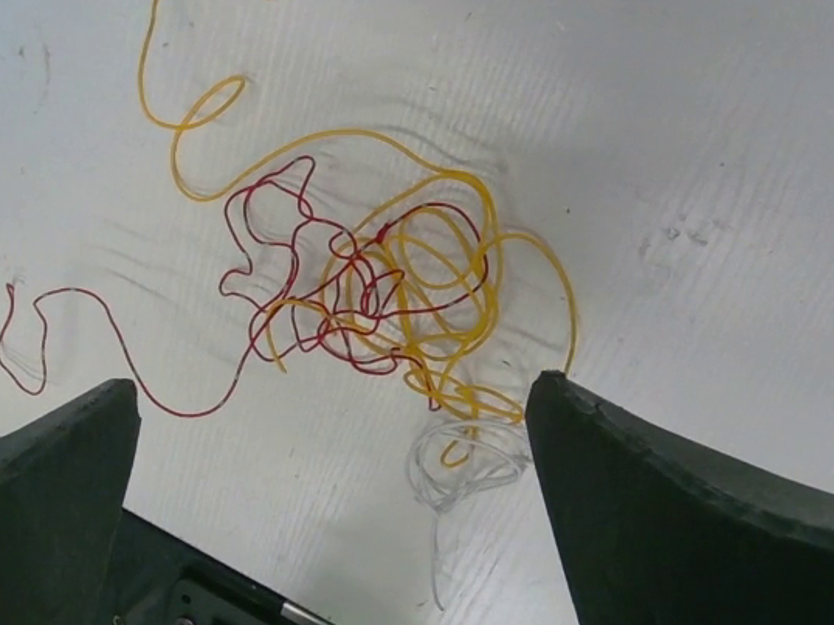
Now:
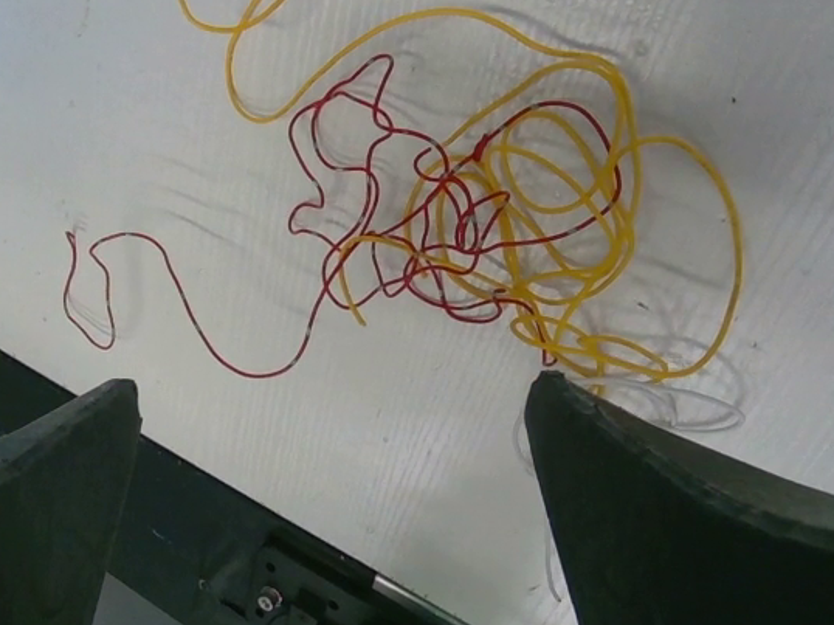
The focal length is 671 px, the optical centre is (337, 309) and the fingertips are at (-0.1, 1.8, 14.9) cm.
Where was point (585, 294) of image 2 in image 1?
[461, 352]
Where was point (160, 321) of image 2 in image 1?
[94, 368]
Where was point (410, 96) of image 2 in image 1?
[327, 188]
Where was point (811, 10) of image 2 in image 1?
[616, 152]
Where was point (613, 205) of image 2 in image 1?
[482, 284]
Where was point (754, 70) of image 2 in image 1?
[581, 190]
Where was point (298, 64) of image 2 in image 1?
[234, 156]
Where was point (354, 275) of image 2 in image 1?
[277, 332]
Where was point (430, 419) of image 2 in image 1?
[336, 457]
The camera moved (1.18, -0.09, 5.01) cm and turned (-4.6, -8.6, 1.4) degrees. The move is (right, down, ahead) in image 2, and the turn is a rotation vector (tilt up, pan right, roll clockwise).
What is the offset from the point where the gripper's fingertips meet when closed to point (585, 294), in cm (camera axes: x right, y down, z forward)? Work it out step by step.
Same point in image 1: (461, 352)
Lens distortion: small
Without the rotation = (461, 352) rotated by (4.6, 8.6, -1.4) degrees = (569, 294)
Shift in x = 569 - 585 = -16 px
Pixels from centre = 569 - 337 = 232 px
Depth = (focal length · move right - pixels from centre · move ahead) / shift = (671 · 1.18 - 232 · 5.01) / (-16) = (791.78 - 1162.32) / (-16) = -370.54 / (-16) = 23.2 cm
Right of the camera = (x - centre x) · depth / focal length = (585 - 337) · 23.2 / 671 = 8.6 cm
Down from the camera = (y - centre y) · depth / focal length = (294 - 309) · 23.2 / 671 = -0.5 cm
Offset = (right, down, depth) - fingertips = (8.6, -0.5, 23.2) - (-0.1, 1.8, 14.9) = (8.7, -2.3, 8.3) cm
Would closing now pinch that exact spot? no
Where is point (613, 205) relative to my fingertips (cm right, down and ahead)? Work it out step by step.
Same point in image 1: (482, 284)
Lens distortion: small, but the point shifts too little to triangulate reliably
Estimated depth ≈ 20.8 cm
Right of the camera = (x - centre x) · depth / focal length = (613 - 337) · 20.8 / 671 = 8.6 cm
Down from the camera = (y - centre y) · depth / focal length = (205 - 309) · 20.8 / 671 = -3.2 cm
Offset = (right, down, depth) - fingertips = (8.6, -3.2, 20.8) - (-0.1, 1.8, 14.9) = (8.7, -5.0, 5.9) cm
Would closing now pinch that exact spot? no
